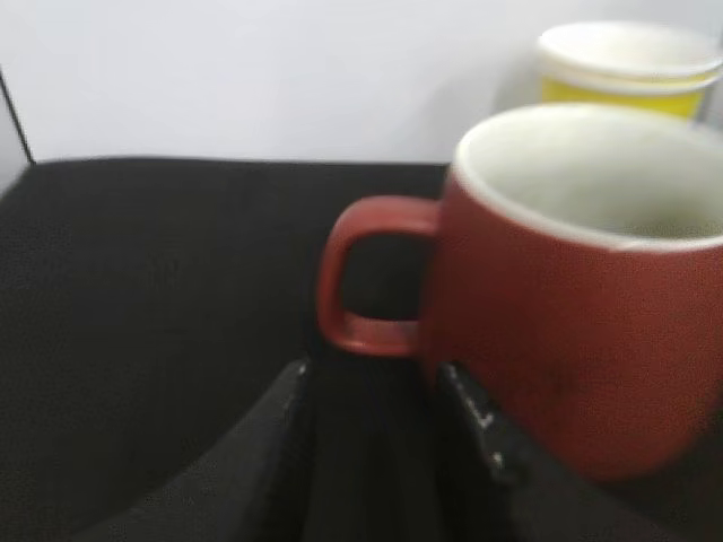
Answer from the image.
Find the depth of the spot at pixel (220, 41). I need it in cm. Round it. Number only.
31
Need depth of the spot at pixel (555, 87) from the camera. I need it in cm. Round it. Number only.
24
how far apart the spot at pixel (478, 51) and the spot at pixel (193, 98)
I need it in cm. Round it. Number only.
17
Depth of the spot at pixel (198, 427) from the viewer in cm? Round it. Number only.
18
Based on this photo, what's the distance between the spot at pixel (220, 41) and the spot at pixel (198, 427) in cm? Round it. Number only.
22
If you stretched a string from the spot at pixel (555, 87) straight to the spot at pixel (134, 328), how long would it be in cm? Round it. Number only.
20
